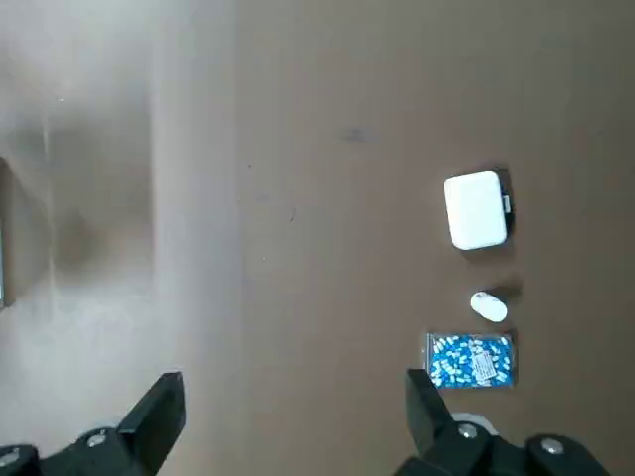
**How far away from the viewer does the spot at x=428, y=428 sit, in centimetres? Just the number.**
10.9

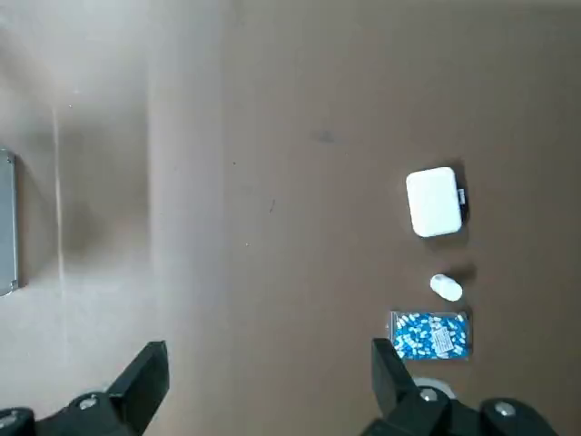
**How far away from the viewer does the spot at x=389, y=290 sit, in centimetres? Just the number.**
61.0

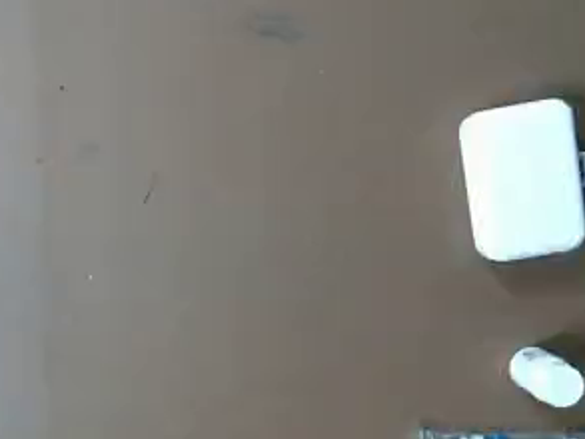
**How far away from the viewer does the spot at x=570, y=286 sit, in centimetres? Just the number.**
60.6

